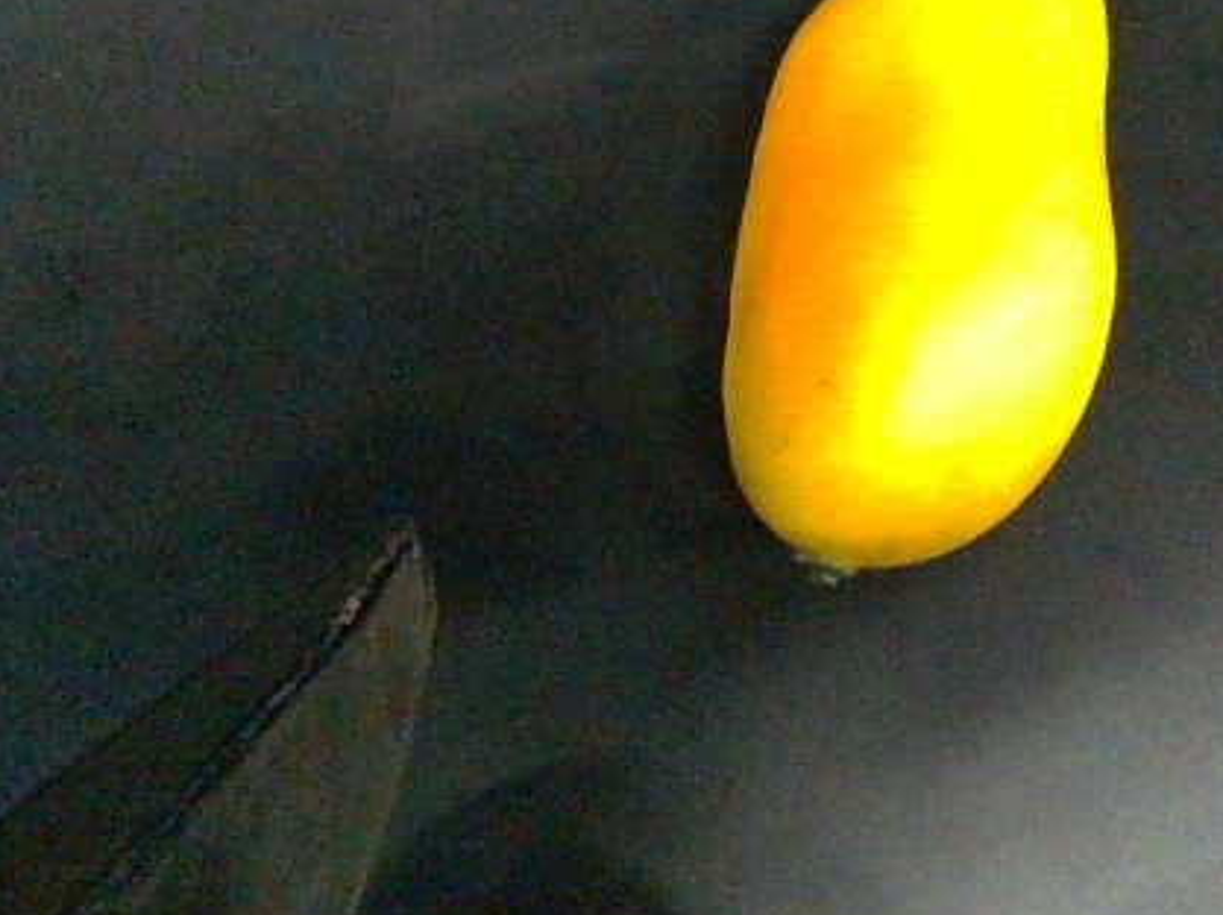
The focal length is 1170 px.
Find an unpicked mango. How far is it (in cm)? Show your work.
Location: (928, 241)
Endpoints: (739, 221), (1114, 268)
Apparent size = sqrt((1114 - 739)^2 + (268 - 221)^2) = 378 px
Actual size: about 5.8 cm
Distance from the camera = focal length * actual size / apparent size = 1170 * 5.8 / 378 = 18.0 cm
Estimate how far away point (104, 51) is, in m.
0.238
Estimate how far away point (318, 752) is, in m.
0.080
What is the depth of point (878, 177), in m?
0.173
